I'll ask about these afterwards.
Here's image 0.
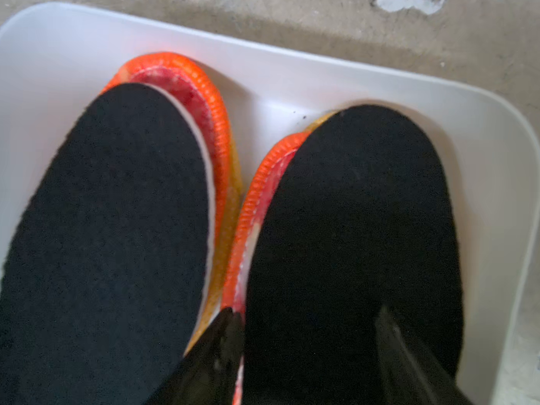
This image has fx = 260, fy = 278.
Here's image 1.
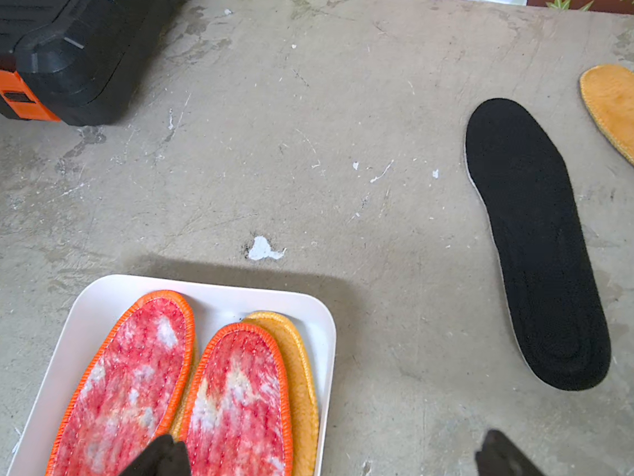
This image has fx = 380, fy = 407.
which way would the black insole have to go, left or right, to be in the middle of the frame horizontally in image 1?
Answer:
Left
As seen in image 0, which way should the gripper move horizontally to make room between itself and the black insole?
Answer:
Right
